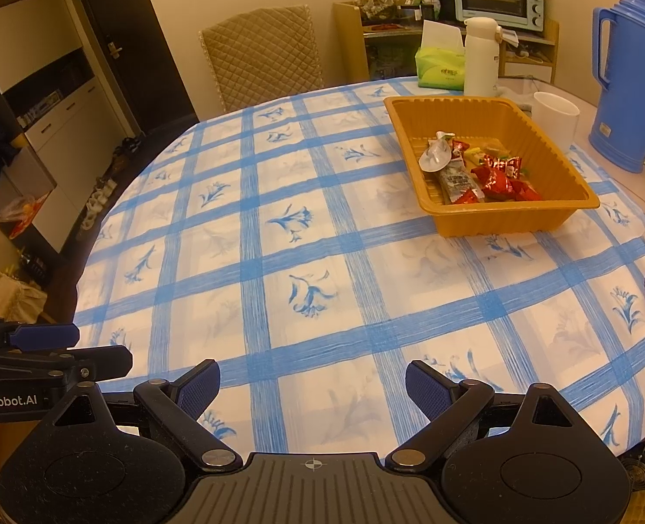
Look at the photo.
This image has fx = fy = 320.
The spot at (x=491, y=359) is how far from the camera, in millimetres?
243
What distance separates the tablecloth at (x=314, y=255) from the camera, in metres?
0.35
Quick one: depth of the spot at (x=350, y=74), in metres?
1.25
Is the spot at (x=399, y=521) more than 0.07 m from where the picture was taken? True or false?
false
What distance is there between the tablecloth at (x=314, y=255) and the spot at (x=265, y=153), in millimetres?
254
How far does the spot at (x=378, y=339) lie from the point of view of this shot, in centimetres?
28
